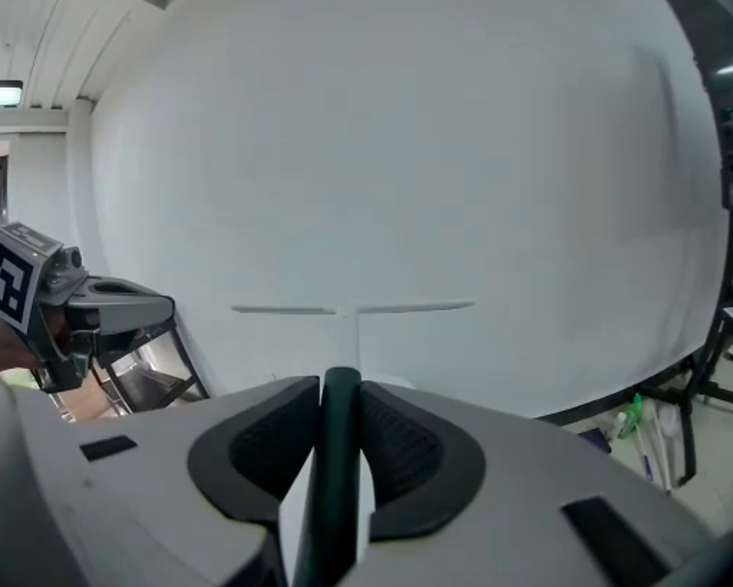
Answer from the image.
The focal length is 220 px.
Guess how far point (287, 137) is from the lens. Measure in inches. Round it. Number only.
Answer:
22
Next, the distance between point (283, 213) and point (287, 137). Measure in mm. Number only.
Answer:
247
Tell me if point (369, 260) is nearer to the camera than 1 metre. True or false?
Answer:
True.
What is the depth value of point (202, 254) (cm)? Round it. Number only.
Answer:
76
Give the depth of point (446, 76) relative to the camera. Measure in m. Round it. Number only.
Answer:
0.41
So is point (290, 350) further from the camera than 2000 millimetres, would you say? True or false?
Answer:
False.
